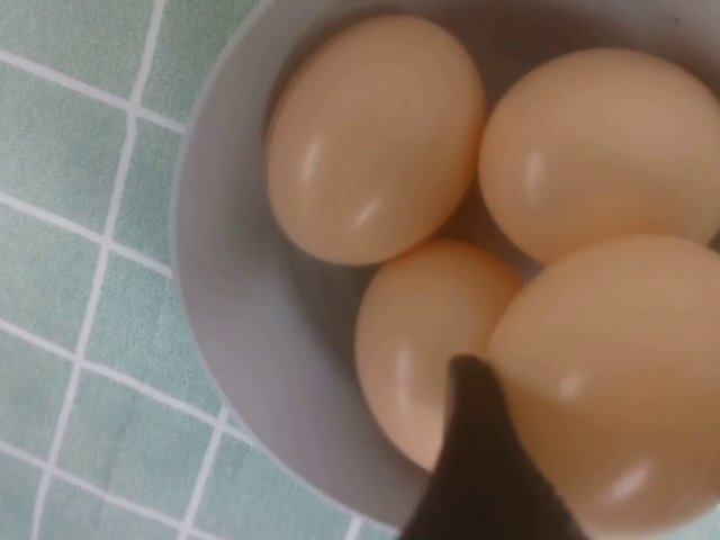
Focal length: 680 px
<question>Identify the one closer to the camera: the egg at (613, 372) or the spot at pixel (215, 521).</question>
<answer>the egg at (613, 372)</answer>
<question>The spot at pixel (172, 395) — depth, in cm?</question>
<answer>about 21.0 cm</answer>
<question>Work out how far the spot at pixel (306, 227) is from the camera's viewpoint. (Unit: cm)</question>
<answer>about 14.4 cm</answer>
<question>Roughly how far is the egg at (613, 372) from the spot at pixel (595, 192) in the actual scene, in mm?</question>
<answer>about 37 mm</answer>
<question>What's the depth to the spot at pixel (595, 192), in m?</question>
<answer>about 0.124 m</answer>
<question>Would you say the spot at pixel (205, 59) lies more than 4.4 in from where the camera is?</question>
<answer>yes</answer>
